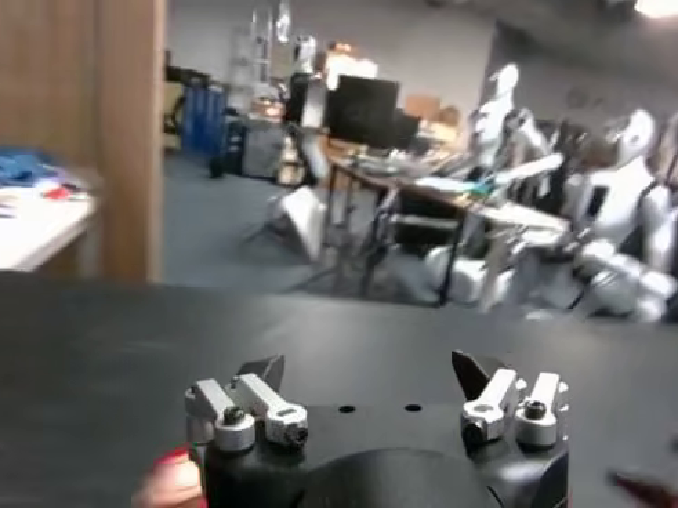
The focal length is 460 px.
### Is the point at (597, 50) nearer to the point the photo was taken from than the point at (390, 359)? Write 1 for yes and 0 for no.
0

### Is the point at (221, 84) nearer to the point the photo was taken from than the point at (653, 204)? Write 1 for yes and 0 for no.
0

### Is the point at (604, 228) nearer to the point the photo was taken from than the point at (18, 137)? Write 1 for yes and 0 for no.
0

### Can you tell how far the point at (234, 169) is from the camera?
6.56 m

